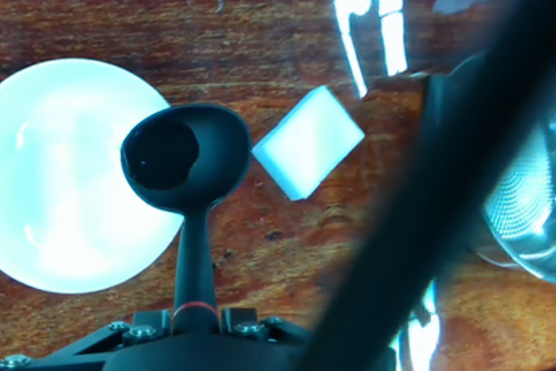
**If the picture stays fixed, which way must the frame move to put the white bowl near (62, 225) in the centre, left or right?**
Left.

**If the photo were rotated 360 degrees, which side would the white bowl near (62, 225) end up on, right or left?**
Left.

